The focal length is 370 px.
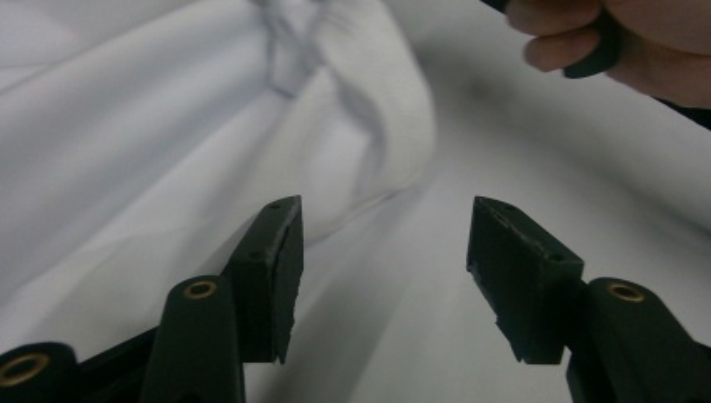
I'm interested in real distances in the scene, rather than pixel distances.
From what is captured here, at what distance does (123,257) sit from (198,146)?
0.054m

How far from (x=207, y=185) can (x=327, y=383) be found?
8.4 cm

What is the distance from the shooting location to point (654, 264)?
18.1cm

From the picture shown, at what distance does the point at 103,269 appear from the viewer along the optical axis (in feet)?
0.366

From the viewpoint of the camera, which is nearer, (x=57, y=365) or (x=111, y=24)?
(x=57, y=365)

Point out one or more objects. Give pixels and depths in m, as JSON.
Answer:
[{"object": "white cloth", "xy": [170, 126], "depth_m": 0.150}]

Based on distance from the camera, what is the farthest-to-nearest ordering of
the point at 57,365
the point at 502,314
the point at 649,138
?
the point at 649,138, the point at 502,314, the point at 57,365

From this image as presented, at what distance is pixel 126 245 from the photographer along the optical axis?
0.388 feet

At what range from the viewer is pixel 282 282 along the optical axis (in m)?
0.077

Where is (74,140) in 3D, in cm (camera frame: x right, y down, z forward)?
(-10.2, -2.2, 13.1)

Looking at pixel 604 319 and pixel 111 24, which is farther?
pixel 111 24

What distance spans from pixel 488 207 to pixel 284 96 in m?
0.123

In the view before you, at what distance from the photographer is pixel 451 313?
137 mm

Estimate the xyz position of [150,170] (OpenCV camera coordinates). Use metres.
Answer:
(-0.078, -0.012, 0.137)

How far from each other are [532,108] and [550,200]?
0.077 meters

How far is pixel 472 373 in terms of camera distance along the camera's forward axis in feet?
0.412

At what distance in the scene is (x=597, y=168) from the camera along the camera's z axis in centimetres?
21.6

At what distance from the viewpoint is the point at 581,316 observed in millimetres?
68
